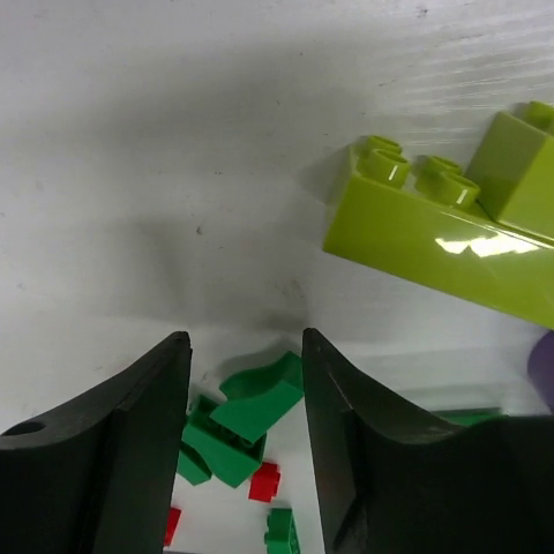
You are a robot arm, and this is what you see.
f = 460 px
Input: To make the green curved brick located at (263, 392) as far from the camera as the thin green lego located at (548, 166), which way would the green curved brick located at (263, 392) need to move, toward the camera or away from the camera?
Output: toward the camera
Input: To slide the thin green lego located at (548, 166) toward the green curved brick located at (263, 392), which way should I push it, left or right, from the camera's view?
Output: left
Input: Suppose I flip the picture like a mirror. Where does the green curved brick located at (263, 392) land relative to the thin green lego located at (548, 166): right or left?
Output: right
